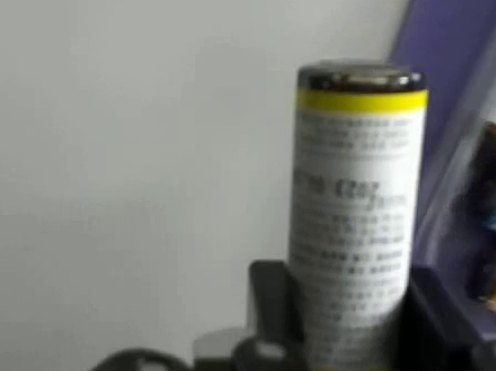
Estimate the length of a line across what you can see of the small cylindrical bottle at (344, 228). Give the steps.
Real size ≈ 2.3 cm
Edges: (289, 224), (413, 235)
Apparent size = √((413 - 289)² + (235 - 224)²) = 124 px
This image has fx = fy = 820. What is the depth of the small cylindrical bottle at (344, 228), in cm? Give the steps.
Depth = focal length · real size / apparent size = 820 · 2.3 / 124 = 15.2 cm
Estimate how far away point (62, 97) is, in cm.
26.9
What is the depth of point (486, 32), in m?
0.252
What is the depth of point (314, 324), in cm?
15.8
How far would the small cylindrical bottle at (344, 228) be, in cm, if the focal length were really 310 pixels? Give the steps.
Depth = focal length · real size / apparent size = 310 · 2.3 / 124 = 5.8 cm
